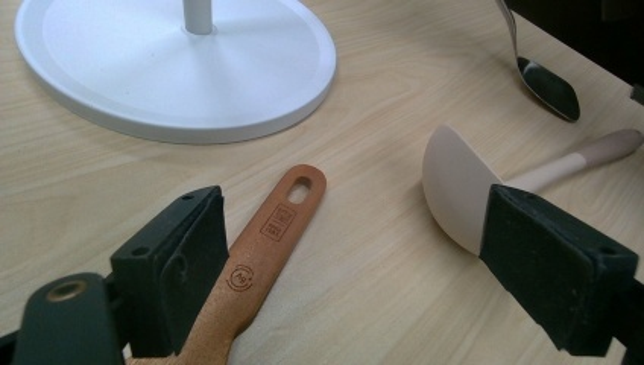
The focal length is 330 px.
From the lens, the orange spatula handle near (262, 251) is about 150 mm away.
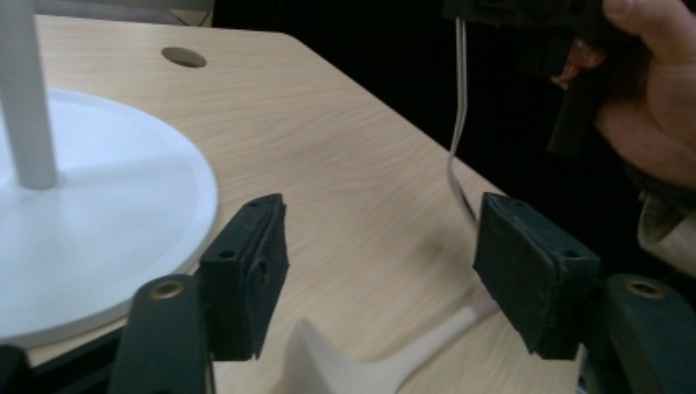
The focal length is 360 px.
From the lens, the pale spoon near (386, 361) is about 226 mm away.
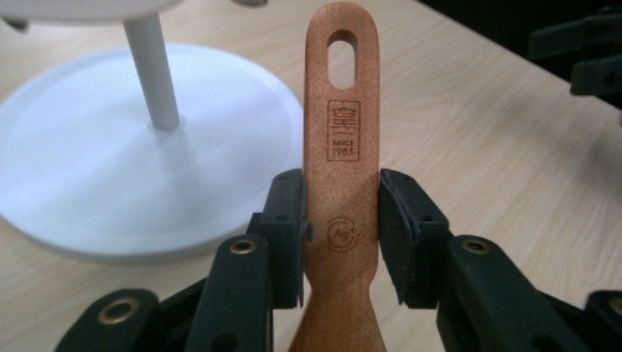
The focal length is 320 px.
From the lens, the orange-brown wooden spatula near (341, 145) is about 94 mm away.
